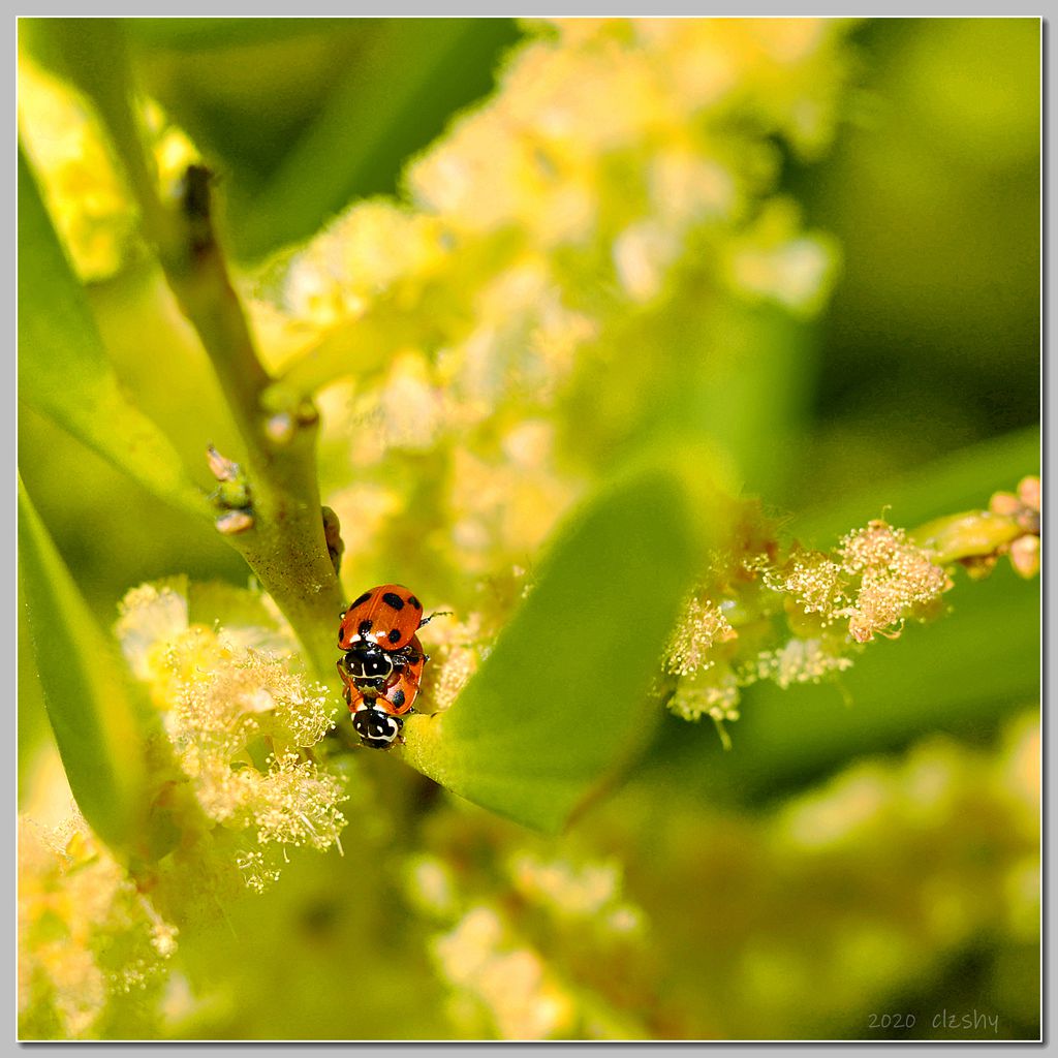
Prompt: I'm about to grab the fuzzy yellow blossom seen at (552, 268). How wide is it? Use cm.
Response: 1.5

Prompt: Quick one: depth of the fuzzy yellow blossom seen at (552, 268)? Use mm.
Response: 88

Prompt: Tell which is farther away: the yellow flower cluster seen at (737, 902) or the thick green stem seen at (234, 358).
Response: yellow flower cluster

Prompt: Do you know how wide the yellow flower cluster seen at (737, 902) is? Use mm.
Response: 12

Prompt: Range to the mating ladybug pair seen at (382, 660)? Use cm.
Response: 7.6

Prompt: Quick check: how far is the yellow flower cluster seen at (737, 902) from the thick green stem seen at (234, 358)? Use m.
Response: 0.042

